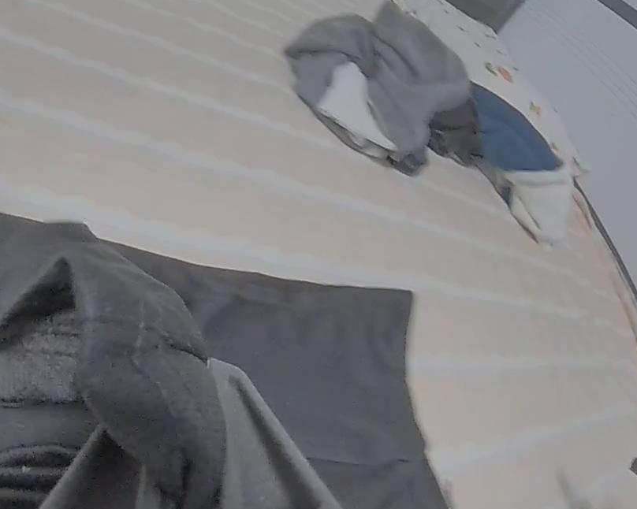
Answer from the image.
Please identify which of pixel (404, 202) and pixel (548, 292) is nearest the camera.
Pixel (404, 202), I think.
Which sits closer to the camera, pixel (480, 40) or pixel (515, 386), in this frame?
Pixel (515, 386).
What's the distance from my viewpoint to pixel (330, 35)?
I'd say 0.48 metres.
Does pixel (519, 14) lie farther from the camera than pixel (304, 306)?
yes
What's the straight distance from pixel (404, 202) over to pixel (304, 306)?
They're about 0.23 metres apart.
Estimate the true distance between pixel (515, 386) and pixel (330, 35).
Somewhere around 0.45 metres.
